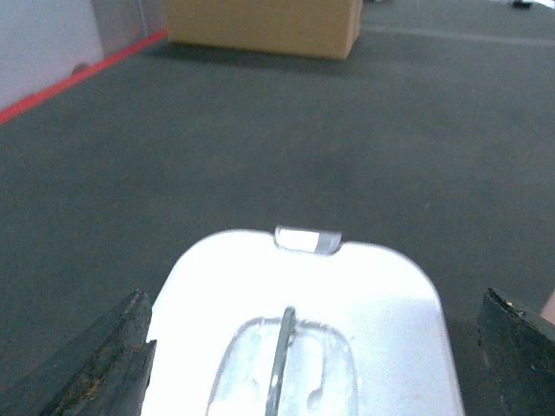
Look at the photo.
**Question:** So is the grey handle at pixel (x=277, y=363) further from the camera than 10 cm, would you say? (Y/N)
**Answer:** Y.

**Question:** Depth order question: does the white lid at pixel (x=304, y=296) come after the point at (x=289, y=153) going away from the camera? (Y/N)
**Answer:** N.

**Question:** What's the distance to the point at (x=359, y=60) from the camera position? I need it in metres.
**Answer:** About 0.917 m.

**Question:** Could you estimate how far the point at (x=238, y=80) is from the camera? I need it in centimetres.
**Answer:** I'd say 79.1 cm.

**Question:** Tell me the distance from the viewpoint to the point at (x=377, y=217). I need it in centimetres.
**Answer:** 43.6 cm, roughly.

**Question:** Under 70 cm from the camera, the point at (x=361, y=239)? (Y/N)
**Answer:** Y.

